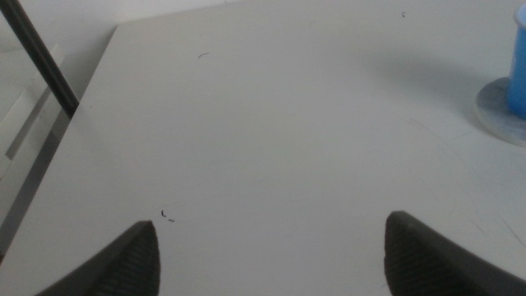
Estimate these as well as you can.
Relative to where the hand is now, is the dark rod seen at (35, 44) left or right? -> left
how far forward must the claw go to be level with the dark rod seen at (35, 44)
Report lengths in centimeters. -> 31.8cm
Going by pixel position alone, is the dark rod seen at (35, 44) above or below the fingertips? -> above
